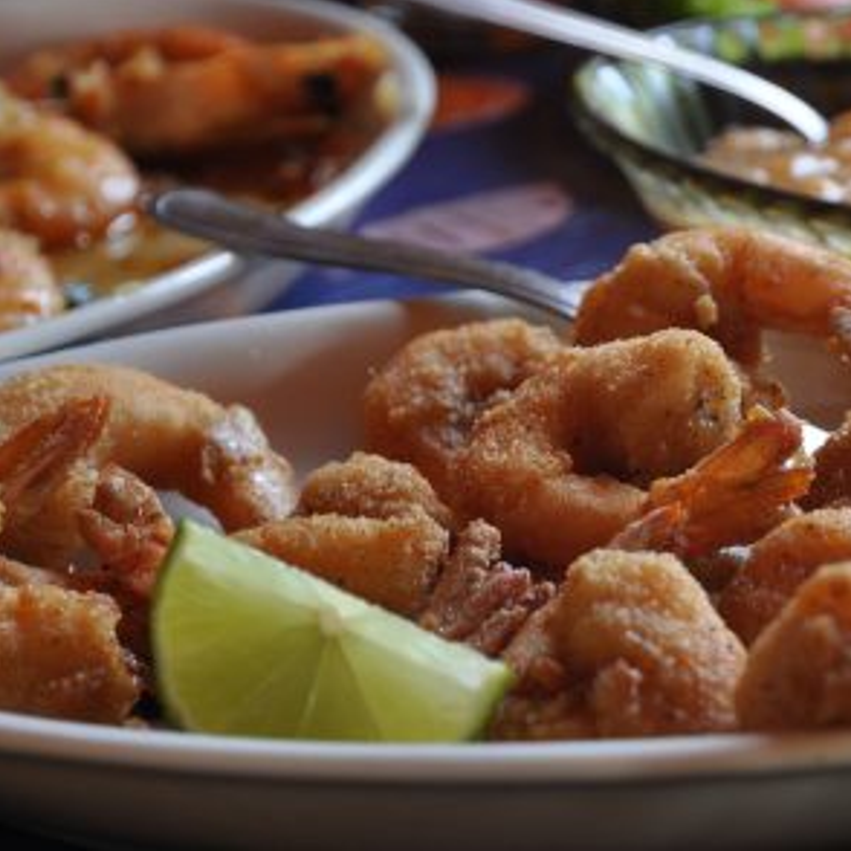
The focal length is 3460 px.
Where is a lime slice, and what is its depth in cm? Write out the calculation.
Position in the image: (302, 655)
Edges: (151, 609), (490, 710)
Apparent size = √((490 − 151)² + (710 − 609)²) = 354 px
Real size ≈ 5.1 cm
Depth = focal length × real size / apparent size = 3460 × 5.1 / 354 = 49.8 cm
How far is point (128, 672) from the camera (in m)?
0.52
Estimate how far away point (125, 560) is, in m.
0.55
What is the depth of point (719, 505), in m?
0.54
